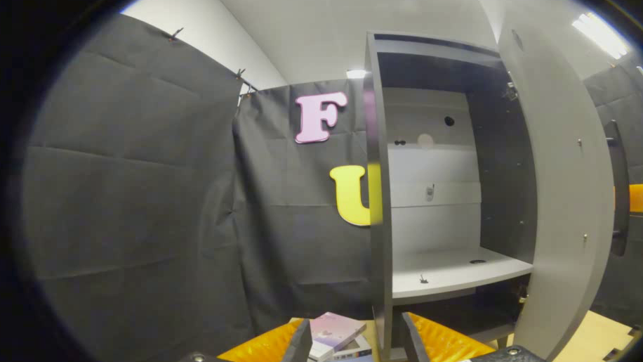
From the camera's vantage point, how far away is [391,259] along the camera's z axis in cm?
35.8

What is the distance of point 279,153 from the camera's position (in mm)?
1146

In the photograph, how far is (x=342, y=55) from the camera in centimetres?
252.1

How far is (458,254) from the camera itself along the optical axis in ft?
1.836

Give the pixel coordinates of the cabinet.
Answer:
(380, 176)

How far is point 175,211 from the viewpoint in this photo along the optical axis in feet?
2.500

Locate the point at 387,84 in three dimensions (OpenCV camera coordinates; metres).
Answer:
(0.217, -0.387, 0.698)

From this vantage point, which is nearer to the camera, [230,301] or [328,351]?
[328,351]

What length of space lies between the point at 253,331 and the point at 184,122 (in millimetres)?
1208

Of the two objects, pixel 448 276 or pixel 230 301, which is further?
pixel 230 301

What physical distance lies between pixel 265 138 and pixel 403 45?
2.924ft

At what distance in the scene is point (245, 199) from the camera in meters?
1.068

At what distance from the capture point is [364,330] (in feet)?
1.932

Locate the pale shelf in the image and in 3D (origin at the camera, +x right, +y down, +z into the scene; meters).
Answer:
(455, 271), at (0.317, 0.244, 0.428)

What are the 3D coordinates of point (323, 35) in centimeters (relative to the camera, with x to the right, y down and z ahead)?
(-3.8, -194.3, 212.6)

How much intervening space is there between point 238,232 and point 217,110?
0.731m

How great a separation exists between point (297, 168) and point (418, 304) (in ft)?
2.854

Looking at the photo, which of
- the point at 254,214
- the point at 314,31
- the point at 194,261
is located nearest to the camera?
the point at 194,261

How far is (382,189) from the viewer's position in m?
0.374
